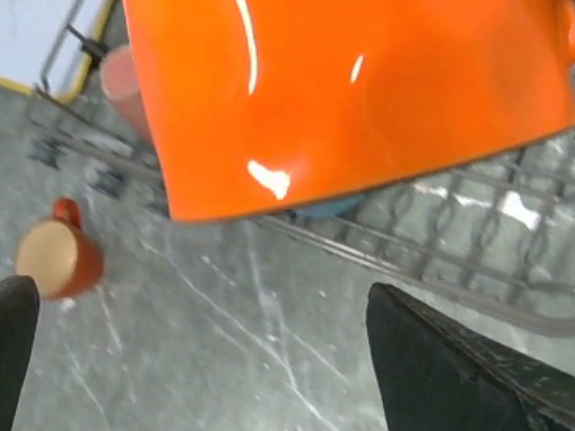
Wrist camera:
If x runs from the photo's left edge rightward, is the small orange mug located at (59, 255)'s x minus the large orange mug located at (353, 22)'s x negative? yes
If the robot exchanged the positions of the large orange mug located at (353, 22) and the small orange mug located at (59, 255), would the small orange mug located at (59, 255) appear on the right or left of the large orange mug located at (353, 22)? right
